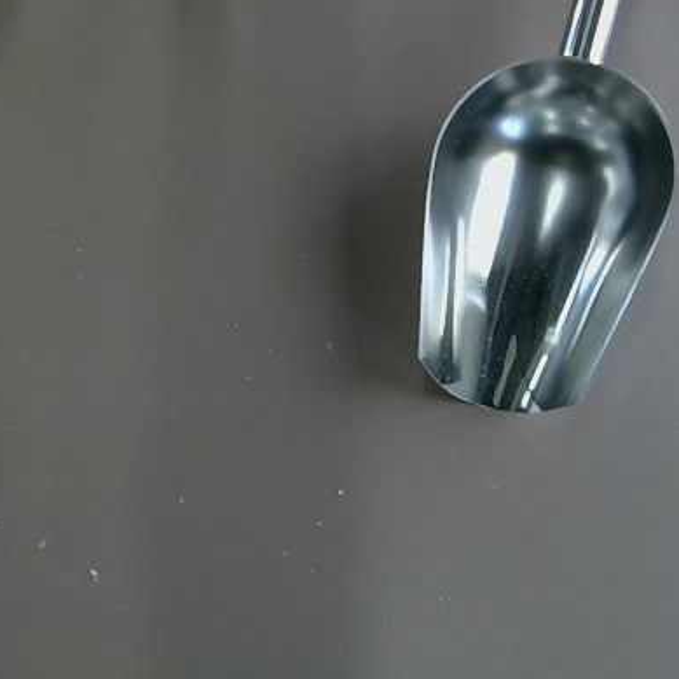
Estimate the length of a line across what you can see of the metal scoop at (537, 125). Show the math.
True span ≈ 8.9 cm
Edge pixels: (446, 119), (669, 135)
Span in pixels = √((669 − 446)² + (135 − 119)²) = 224 px
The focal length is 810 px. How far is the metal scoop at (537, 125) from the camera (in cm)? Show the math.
Distance = focal length × true span ÷ span in pixels = 810 × 8.9 ÷ 224 = 32.2 cm
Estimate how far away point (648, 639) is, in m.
0.334
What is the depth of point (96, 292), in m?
0.371
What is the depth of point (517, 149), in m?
0.341
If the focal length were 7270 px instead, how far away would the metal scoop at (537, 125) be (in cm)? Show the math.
Distance = focal length × true span ÷ span in pixels = 7270 × 8.9 ÷ 224 = 288.9 cm
